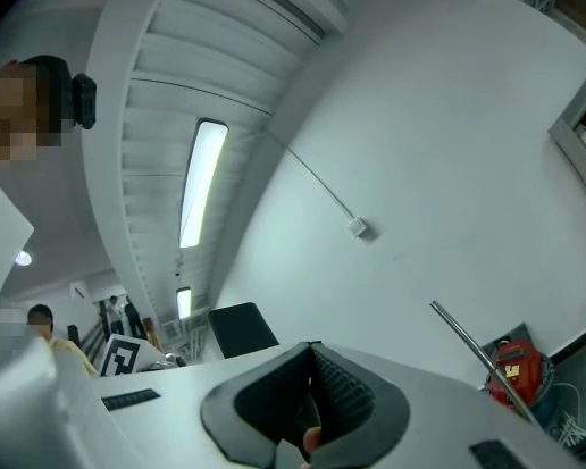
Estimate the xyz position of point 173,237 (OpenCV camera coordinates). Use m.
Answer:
(-1.412, 0.015, 1.841)

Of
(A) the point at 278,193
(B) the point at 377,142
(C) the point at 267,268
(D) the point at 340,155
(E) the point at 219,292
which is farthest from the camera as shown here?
(E) the point at 219,292

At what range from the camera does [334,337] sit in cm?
113.3

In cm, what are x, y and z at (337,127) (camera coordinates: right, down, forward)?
(27.3, -69.7, 100.4)

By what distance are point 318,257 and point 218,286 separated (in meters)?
2.178

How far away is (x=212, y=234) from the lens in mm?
2200

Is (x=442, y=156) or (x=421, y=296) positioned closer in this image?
(x=442, y=156)

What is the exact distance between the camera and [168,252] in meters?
1.944

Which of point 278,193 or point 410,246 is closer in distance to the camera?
point 410,246

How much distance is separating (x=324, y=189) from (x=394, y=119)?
1.947 ft

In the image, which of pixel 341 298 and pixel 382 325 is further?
pixel 341 298

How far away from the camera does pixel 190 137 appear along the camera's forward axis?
3.983 ft

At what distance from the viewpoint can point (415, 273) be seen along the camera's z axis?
748mm

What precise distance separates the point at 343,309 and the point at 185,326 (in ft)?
12.992

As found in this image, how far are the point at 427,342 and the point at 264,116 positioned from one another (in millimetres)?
2079

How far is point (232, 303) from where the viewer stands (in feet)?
7.820

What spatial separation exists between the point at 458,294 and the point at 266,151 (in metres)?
1.754

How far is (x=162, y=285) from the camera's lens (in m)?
2.284

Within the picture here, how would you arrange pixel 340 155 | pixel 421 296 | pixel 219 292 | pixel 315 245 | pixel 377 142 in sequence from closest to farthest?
1. pixel 421 296
2. pixel 377 142
3. pixel 340 155
4. pixel 315 245
5. pixel 219 292

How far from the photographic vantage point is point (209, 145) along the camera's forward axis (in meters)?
1.035

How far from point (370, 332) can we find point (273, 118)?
6.199 ft

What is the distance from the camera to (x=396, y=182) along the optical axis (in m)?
0.793

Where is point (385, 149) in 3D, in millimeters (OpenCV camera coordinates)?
(490, -478, 816)
